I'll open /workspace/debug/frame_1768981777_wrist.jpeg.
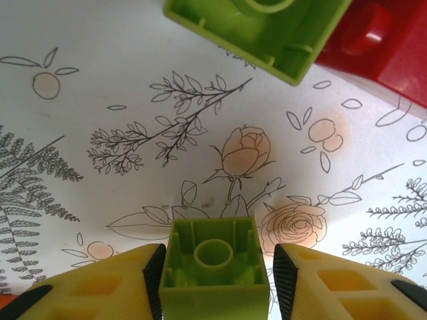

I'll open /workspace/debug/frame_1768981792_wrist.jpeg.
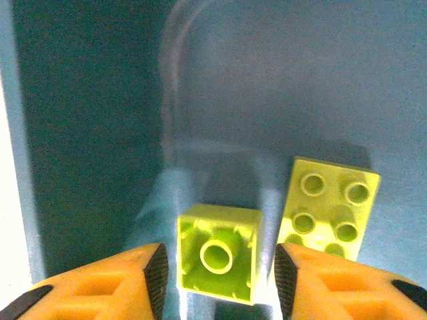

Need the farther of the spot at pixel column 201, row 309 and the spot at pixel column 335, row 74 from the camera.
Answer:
spot at pixel column 201, row 309
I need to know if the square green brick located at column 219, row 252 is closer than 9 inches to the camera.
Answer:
Yes
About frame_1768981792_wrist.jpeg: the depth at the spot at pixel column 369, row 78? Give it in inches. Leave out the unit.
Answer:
3.9
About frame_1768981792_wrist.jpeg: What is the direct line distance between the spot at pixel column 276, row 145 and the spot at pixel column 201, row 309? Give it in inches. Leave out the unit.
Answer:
3.7
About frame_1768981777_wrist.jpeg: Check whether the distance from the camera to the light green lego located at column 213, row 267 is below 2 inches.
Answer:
No
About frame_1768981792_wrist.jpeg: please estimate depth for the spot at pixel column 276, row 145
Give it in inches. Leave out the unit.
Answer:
4.4
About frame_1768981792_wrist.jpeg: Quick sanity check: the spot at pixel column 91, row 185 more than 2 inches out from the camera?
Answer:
Yes
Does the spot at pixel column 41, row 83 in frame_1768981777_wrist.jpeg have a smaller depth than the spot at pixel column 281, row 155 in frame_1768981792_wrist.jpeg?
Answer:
Yes
